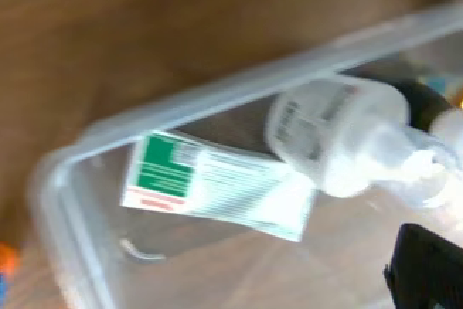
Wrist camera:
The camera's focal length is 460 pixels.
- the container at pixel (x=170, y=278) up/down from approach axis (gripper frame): down: 8 in
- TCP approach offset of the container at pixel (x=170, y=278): 6 in
